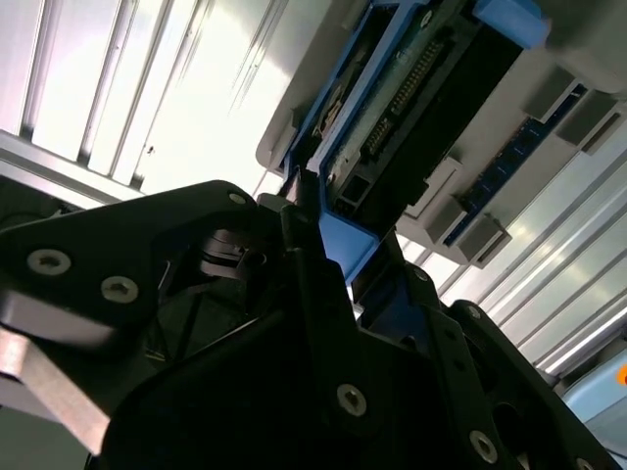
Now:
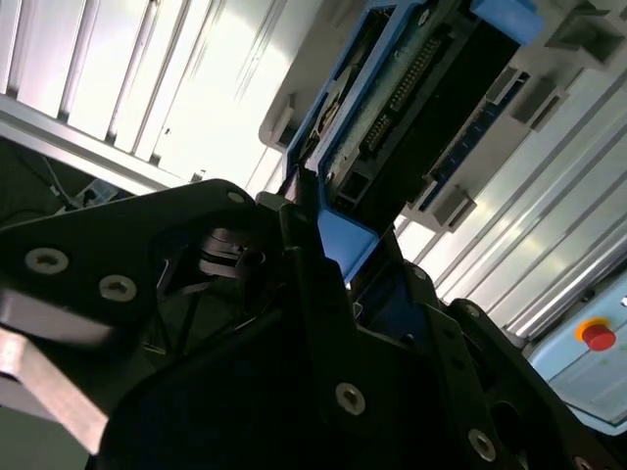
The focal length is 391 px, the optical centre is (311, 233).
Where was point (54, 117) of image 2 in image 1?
[15, 135]
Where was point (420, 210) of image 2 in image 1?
[445, 243]
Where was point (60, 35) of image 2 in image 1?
[17, 37]
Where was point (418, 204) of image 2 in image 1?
[443, 237]
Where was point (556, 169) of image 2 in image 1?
[604, 195]
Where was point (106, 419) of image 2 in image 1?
on the gripper
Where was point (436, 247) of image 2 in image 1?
[461, 279]
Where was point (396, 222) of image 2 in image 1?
[414, 249]
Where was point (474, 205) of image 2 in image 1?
[508, 237]
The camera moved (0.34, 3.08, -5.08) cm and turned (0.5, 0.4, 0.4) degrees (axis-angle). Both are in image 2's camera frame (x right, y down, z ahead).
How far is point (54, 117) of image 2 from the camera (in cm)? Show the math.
Same point in image 1: (15, 135)
Lens distortion: small
Corrected for the turn = (15, 135) rotated by (-0.5, -0.4, -0.4) degrees = (11, 140)
Parallax in x = 11 - 54 = -43 px
Pixels from centre = 11 - 311 = -300 px
Depth = (focal length * move right - pixels from centre * move ahead) / parallax = (391 * 0.34 - (-300) * (-5.08)) / (-43) = (132.94 - 1524) / (-43) = -1391.06 / (-43) = 32.4 cm
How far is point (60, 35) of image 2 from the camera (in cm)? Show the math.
Same point in image 1: (17, 37)
Lens distortion: small
Corrected for the turn = (17, 37) rotated by (-0.5, -0.4, -0.4) degrees = (13, 42)
Parallax in x = 13 - 60 = -47 px
Pixels from centre = 13 - 311 = -298 px
Depth = (focal length * move right - pixels from centre * move ahead) / parallax = (391 * 0.34 - (-298) * (-5.08)) / (-47) = (132.94 - 1513.84) / (-47) = -1380.9 / (-47) = 29.4 cm
